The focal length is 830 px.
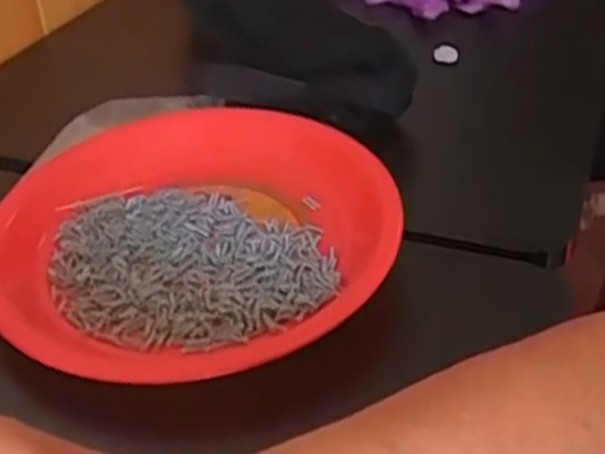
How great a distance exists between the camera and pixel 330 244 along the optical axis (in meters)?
0.471

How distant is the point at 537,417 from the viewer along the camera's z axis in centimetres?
29.0

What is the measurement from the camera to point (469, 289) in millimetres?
489

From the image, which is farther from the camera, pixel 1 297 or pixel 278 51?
pixel 278 51

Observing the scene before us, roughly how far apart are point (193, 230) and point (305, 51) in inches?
6.46

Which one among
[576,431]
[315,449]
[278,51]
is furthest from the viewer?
[278,51]

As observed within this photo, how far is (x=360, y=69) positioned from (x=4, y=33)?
343mm

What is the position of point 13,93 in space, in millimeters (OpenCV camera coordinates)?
(-274, -127, 786)

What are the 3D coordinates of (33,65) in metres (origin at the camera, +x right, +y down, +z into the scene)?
(-0.253, -0.152, 0.780)

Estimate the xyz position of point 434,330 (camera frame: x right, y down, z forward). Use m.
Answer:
(0.079, 0.062, 0.500)

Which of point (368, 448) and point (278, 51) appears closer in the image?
point (368, 448)

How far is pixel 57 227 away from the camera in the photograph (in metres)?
0.493

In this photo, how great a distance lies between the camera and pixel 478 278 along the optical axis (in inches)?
19.05

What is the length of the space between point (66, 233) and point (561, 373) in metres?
0.298

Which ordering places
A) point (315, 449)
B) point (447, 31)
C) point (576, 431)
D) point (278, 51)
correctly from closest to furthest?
point (315, 449)
point (576, 431)
point (278, 51)
point (447, 31)

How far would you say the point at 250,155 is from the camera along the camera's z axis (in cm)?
53.2

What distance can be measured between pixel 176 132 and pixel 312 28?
0.407ft

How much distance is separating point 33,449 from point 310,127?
35.8 cm

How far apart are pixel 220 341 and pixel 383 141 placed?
0.273 m

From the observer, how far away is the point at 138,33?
2.518 ft

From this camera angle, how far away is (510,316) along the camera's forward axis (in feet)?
1.603

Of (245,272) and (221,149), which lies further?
(221,149)

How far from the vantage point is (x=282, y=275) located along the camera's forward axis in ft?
1.467
